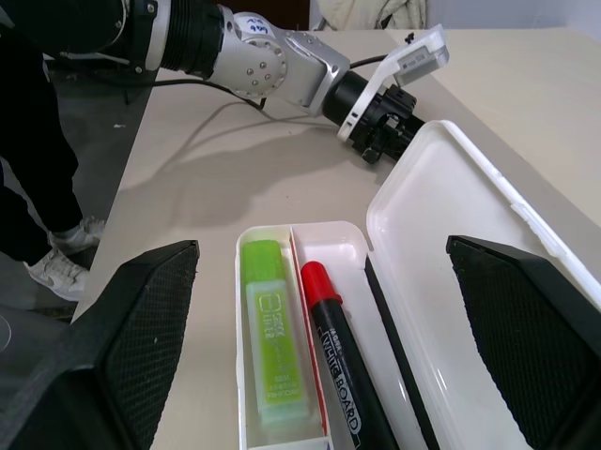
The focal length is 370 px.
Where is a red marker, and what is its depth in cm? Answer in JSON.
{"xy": [360, 402], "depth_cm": 16.9}
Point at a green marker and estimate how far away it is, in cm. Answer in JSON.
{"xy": [283, 400], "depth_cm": 17.0}
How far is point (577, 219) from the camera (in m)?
0.306
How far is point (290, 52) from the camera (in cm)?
30.7
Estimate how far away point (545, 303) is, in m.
0.064
